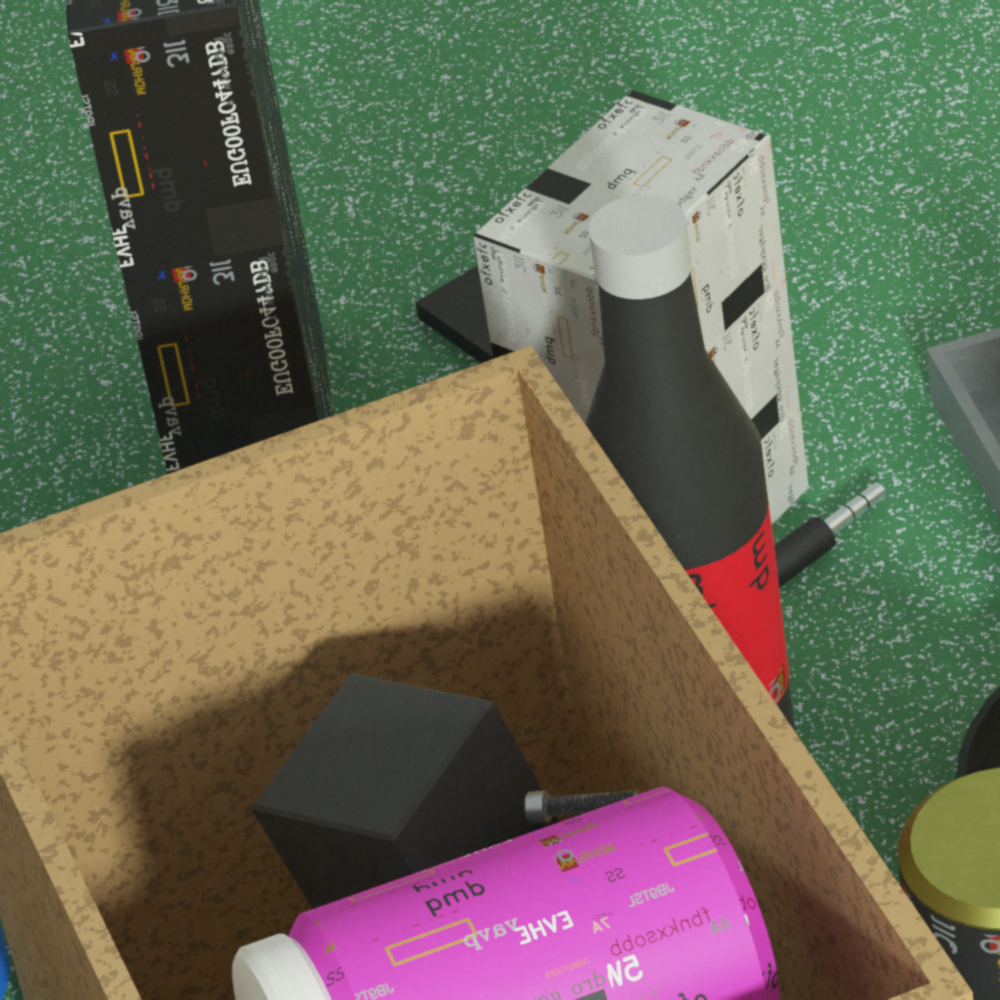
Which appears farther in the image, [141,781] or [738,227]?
[738,227]

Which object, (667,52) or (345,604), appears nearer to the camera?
(345,604)

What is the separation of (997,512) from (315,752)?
37.0cm

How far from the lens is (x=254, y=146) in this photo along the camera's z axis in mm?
1513

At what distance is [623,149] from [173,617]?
270 mm

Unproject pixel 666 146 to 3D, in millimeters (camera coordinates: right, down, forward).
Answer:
(56, -119, 1592)

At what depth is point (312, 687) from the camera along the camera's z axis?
146.0cm

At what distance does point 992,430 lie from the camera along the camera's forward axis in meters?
1.700

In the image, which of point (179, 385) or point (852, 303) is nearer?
point (179, 385)

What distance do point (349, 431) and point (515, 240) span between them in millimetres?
178

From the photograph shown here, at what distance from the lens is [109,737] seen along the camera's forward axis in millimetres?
1441

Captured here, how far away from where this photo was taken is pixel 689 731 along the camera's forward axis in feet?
4.479

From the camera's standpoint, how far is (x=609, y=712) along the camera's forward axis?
1.457 metres

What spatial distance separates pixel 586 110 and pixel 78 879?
2.218 feet

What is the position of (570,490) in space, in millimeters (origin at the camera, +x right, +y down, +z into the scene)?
(21, -3, 1404)

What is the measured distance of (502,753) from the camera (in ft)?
4.537

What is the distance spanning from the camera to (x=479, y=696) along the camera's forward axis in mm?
1489
